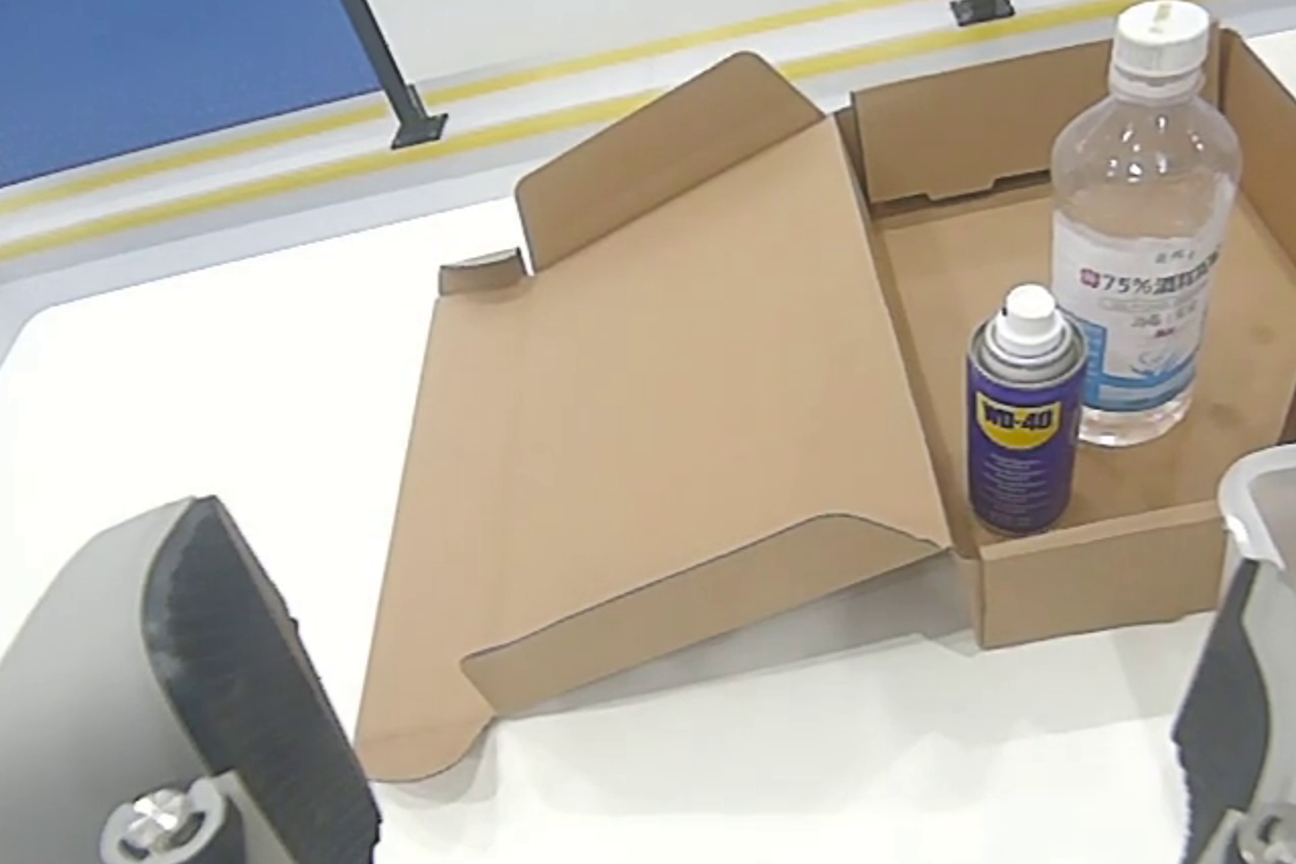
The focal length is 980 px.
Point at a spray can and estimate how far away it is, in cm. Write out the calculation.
Position in the image: (1023, 378)
Endpoints: (968, 408), (1080, 408)
Size in pixels = 1080 − 968 = 112 px
Actual size ≈ 4.1 cm
Depth = focal length × actual size / size in pixels = 980 × 4.1 / 112 = 35.9 cm
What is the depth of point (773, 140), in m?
0.552
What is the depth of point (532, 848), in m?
0.380
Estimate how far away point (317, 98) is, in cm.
253.9
